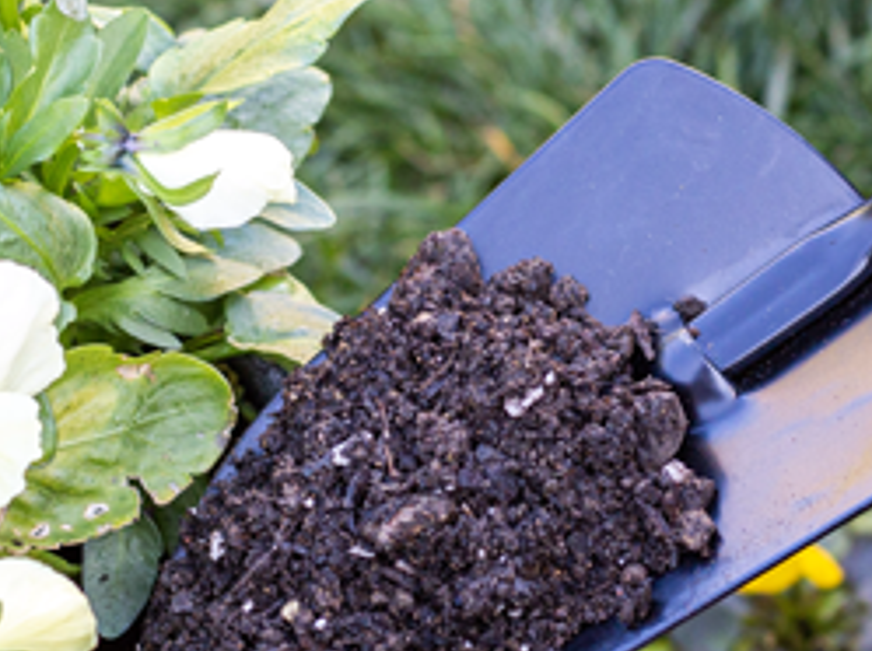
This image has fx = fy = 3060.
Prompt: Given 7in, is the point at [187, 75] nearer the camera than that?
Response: No

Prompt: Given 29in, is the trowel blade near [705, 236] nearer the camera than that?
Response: Yes

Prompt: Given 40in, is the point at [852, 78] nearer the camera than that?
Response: Yes

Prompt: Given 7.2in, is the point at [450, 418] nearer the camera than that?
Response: No

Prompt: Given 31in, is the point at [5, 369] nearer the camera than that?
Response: Yes

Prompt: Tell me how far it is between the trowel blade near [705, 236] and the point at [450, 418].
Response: 2.4in

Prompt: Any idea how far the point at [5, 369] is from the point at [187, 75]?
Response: 2.3in

